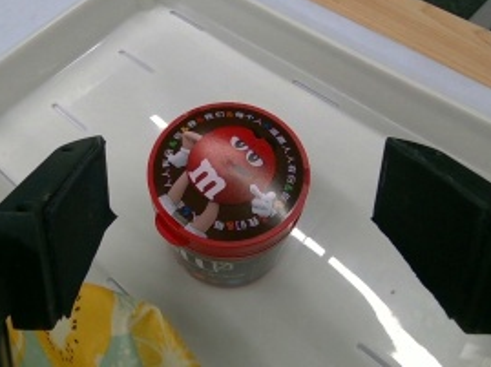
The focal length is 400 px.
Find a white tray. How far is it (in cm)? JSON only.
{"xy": [167, 46], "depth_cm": 29.5}
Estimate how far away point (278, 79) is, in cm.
27.5
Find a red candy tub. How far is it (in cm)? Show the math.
Position in the image: (229, 172)
Opposite edges: (150, 154), (294, 226)
Size in pixels = sqrt((294 - 150)^2 + (226 - 154)^2) = 161 px
True size: about 6.2 cm
Distance = focal length * true size / size in pixels = 400 * 6.2 / 161 = 15.4 cm
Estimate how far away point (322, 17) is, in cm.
30.7
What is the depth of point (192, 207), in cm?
14.8
